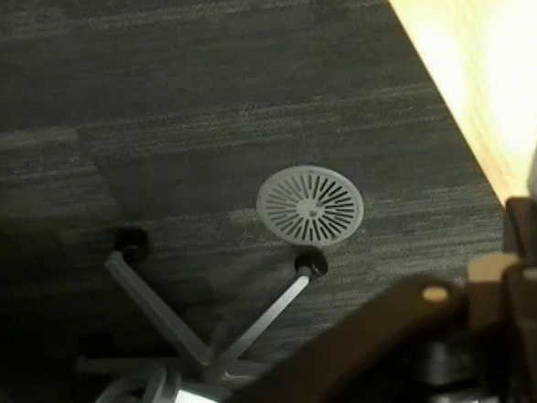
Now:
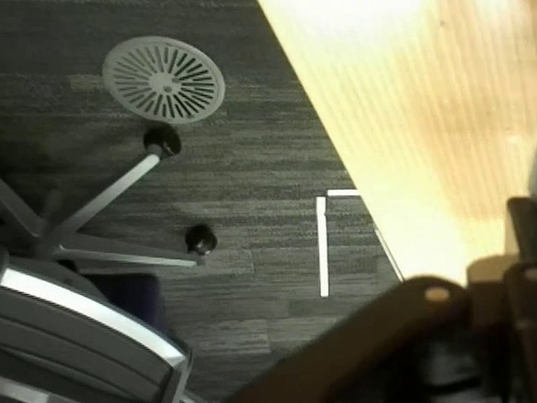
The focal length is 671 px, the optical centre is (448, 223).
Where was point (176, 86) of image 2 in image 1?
[320, 210]
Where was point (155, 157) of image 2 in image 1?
[305, 279]
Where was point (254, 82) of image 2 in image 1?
[389, 197]
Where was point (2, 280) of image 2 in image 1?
[175, 401]
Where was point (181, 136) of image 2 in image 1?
[327, 257]
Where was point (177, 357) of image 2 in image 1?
out of view
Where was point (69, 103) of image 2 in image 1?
[229, 237]
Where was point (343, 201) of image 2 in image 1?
hidden
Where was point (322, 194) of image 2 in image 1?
hidden
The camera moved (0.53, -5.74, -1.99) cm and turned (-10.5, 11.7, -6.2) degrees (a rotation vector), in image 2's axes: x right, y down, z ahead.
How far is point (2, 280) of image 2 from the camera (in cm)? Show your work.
Match in image 1: (175, 401)
Lens distortion: small
Without the rotation = (175, 401) rotated by (10.5, -11.7, 6.2) degrees = (-4, 246)
Shift in y = 246 - 280 = -34 px
Pixels from centre = 246 - 223 = 23 px
Depth = (focal length * move down - pixels from centre * move ahead) / shift = (671 * (-5.74) - 23 * (-1.99)) / (-34) = (-3851.54 - (-45.77)) / (-34) = -3805.77 / (-34) = 111.9 cm
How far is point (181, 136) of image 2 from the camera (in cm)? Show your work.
Match in image 1: (327, 257)
Lens distortion: small
Without the rotation = (327, 257) rotated by (10.5, -11.7, 6.2) degrees = (180, 109)
Shift in y = 109 - 136 = -27 px
Pixels from centre = 109 - 223 = -114 px
Depth = (focal length * move down - pixels from centre * move ahead) / shift = (671 * (-5.74) - (-114) * (-1.99)) / (-27) = (-3851.54 - 226.86) / (-27) = -4078.4 / (-27) = 151.1 cm
